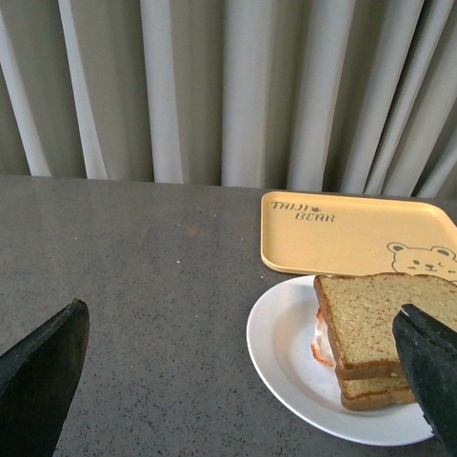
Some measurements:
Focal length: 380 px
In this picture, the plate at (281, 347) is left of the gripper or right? It's right for the plate at (281, 347).
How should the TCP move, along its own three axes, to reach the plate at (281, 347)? It's 70 millimetres to the right, 225 millimetres down and 200 millimetres forward in the gripper's frame.
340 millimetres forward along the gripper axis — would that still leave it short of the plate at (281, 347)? Nope
